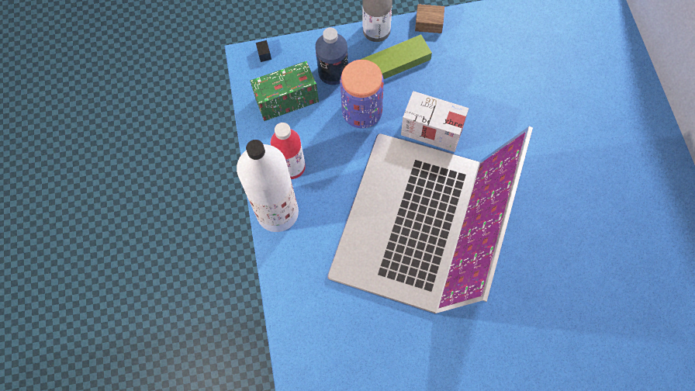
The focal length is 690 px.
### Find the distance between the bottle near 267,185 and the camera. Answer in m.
The bottle near 267,185 has a depth from the camera of 1.19 m.

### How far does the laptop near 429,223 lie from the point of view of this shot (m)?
The z-distance from the camera to the laptop near 429,223 is 1.40 m.

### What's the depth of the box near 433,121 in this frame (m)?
The camera sees the box near 433,121 at a depth of 1.40 m.

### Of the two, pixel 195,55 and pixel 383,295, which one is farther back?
Out of pixel 195,55 and pixel 383,295, the one further from the camera is pixel 195,55.

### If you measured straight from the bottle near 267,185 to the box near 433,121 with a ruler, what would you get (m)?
Taking depth into account, the bottle near 267,185 and the box near 433,121 are 0.40 m apart.

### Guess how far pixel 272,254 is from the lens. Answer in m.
The distance from the camera to pixel 272,254 is 1.39 m.

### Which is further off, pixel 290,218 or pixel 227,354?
Seen from the camera, of pixel 290,218 and pixel 227,354 the further one is pixel 227,354.

